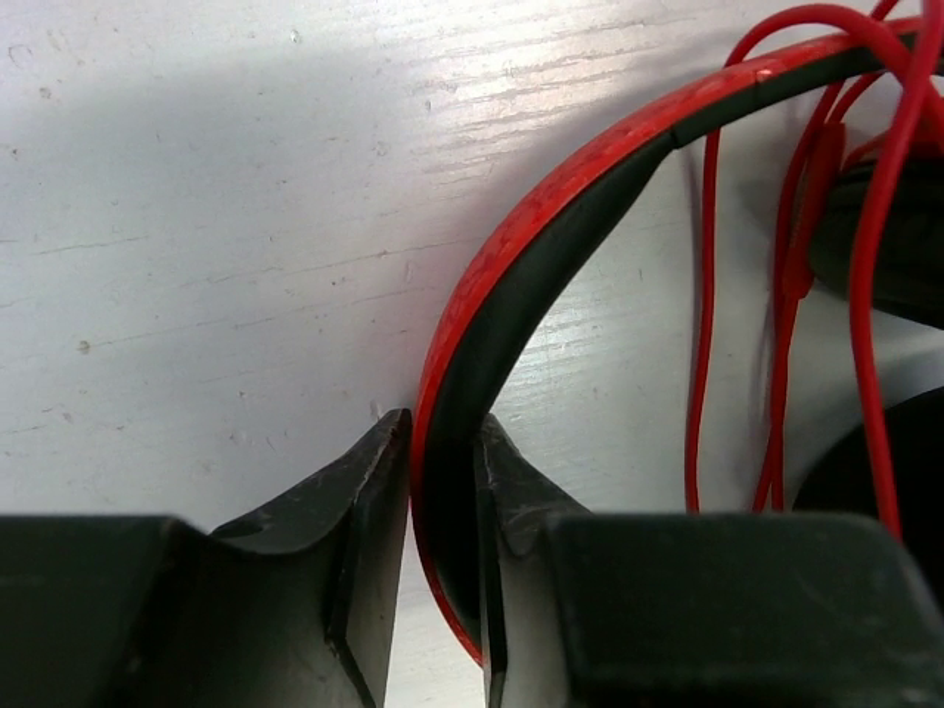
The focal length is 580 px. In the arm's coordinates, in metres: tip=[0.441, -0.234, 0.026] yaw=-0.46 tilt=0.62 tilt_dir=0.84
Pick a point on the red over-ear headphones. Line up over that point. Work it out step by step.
Red over-ear headphones: at (841, 199)
Going straight down, the gripper lands at: (440, 424)
Error right in the picture ~ 0.089 m
Error up in the picture ~ 0.056 m
Picture right, in the arm's axes = (cos(yaw), sin(yaw)) = (cos(-0.46), sin(-0.46)) = (0.896, -0.444)
Picture up, in the arm's axes = (-sin(yaw), cos(yaw)) = (0.444, 0.896)
Move = error right * picture right + error up * picture up = 0.089 * (0.896, -0.444) + 0.056 * (0.444, 0.896) = (0.105, 0.011) m
New position = tip + move = (0.441, -0.234) + (0.105, 0.011) = (0.546, -0.223) m
Length of the move = sqrt(0.105**2 + 0.011**2) = 0.106 m
Already lined up (within 0.02 m)? 0.106 >= 0.02, so no
